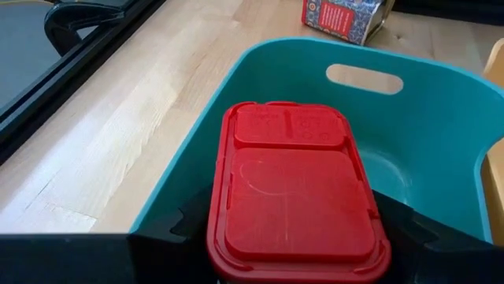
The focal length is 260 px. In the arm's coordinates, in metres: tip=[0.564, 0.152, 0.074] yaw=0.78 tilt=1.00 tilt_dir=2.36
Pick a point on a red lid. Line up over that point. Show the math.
Red lid: pixel (296, 229)
Spot straight below the gripper: (277, 189)
Gap right in the picture: about 0.001 m
Gap up in the picture: about -0.029 m
Picture right, in the arm's axes = (cos(yaw), sin(yaw)) = (cos(0.78), sin(0.78)) = (0.711, 0.703)
Picture up, in the arm's axes = (-sin(yaw), cos(yaw)) = (-0.703, 0.711)
Move = gap right * picture right + gap up * picture up = 0.001 * (0.711, 0.703) + (-0.029) * (-0.703, 0.711) = (0.021, -0.020) m
Goal = tip + move = (0.564, 0.152) + (0.021, -0.020) = (0.585, 0.132) m
Length of the move = sqrt(0.021^2 + (-0.020)^2) = 0.029 m
Lined up before the move (within 0.02 m)? 0.029 >= 0.02, so no
